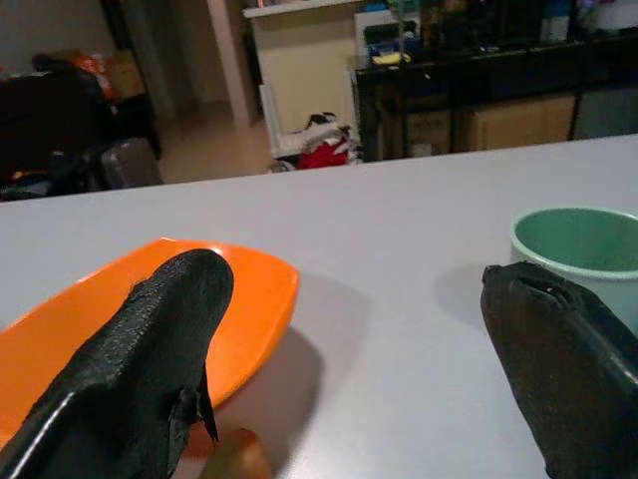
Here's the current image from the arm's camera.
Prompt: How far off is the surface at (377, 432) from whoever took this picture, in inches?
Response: I'd say 9.5 inches.

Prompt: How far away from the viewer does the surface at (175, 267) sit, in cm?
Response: That's 8.4 centimeters.

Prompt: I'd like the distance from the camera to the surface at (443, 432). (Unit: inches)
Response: Around 9.2 inches.

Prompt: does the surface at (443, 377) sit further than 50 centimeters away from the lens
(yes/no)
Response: no

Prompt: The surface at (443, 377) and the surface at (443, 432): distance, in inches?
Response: approx 1.6 inches

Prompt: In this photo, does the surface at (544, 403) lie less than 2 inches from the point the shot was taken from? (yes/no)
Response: no

